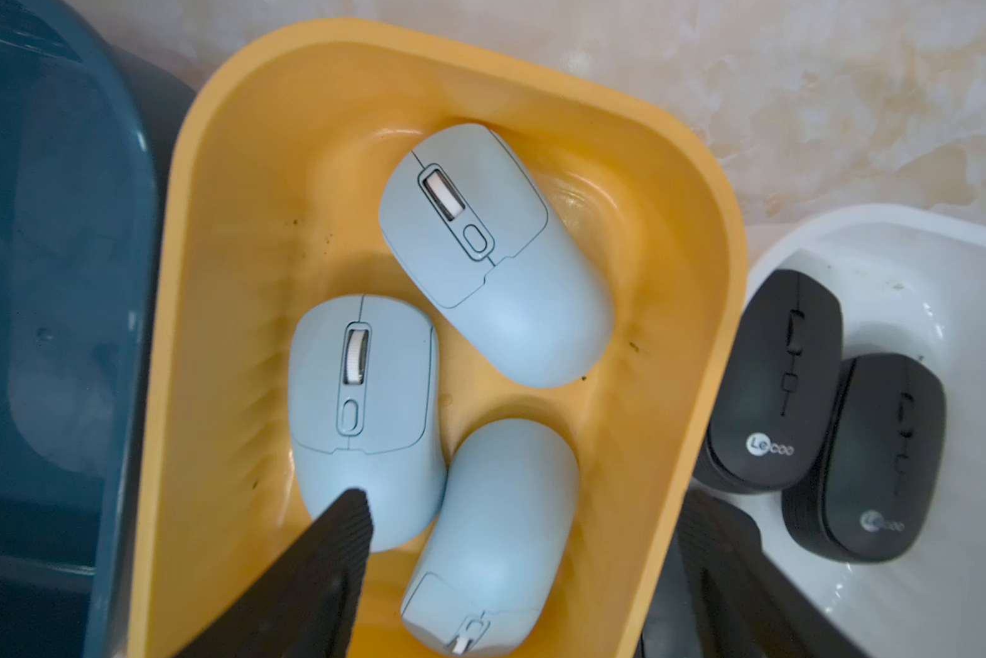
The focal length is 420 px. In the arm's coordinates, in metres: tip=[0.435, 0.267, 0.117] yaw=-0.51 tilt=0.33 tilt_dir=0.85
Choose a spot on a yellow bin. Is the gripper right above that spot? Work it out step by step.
Yellow bin: pixel (306, 120)
Going straight down, the gripper lands at: (516, 388)
Gap right in the image ~ -0.073 m
Gap up in the image ~ 0.094 m
Image right, in the arm's axes = (cos(yaw), sin(yaw)) = (cos(-0.51), sin(-0.51)) = (0.873, -0.488)
Image up, in the arm's axes = (-sin(yaw), cos(yaw)) = (0.488, 0.873)
Move = gap right * image right + gap up * image up = -0.073 * (0.873, -0.488) + 0.094 * (0.488, 0.873) = (-0.018, 0.118) m
New position = tip + move = (0.435, 0.267) + (-0.018, 0.118) = (0.417, 0.385) m
Distance to move = sqrt((-0.018)**2 + 0.118**2) = 0.119 m
Lined up (within 0.02 m)? 0.119 >= 0.02, so no
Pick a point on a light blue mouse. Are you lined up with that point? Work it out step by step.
Light blue mouse: pixel (365, 343)
Going straight down, the gripper lands at: (516, 388)
Gap right in the image ~ -0.057 m
Gap up in the image ~ 0.021 m
Image right, in the arm's axes = (cos(yaw), sin(yaw)) = (cos(-0.51), sin(-0.51)) = (0.873, -0.488)
Image up, in the arm's axes = (-sin(yaw), cos(yaw)) = (0.488, 0.873)
Move = gap right * image right + gap up * image up = -0.057 * (0.873, -0.488) + 0.021 * (0.488, 0.873) = (-0.040, 0.046) m
New position = tip + move = (0.435, 0.267) + (-0.040, 0.046) = (0.395, 0.313) m
Distance to move = sqrt((-0.040)**2 + 0.046**2) = 0.061 m
Lined up (within 0.02 m)? 0.061 >= 0.02, so no
